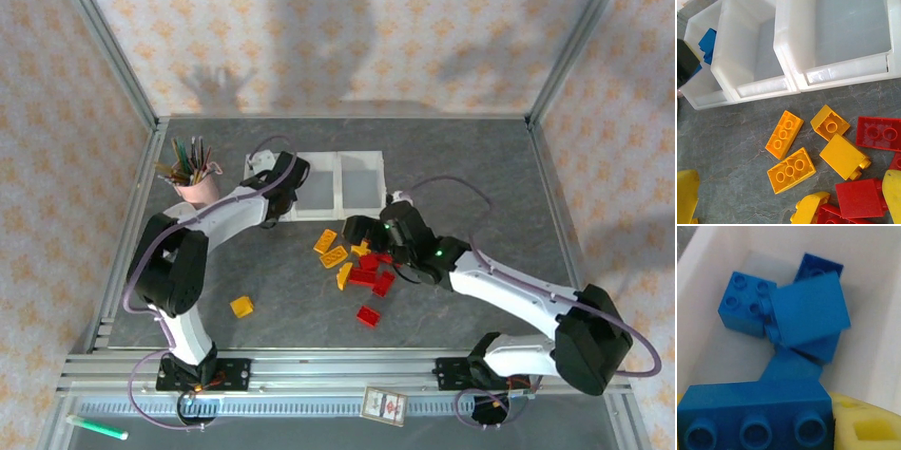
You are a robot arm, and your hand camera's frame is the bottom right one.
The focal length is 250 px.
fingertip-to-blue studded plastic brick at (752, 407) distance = 0.9 inches
